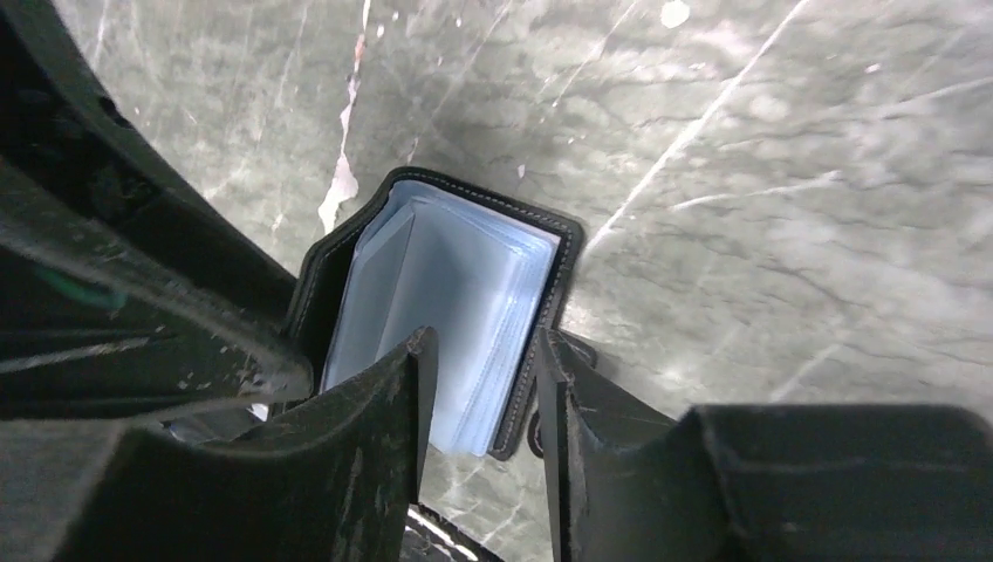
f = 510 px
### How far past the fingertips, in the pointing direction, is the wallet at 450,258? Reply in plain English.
Counting only the direction the gripper points, the wallet at 450,258 is ahead of the jaw tips by 1.9 inches.

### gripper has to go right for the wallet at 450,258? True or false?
false

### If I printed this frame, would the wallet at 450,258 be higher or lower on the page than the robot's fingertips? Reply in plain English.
The wallet at 450,258 is higher in the frame.

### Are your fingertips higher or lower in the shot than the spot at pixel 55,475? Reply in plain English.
The fingertips are higher in the shot.

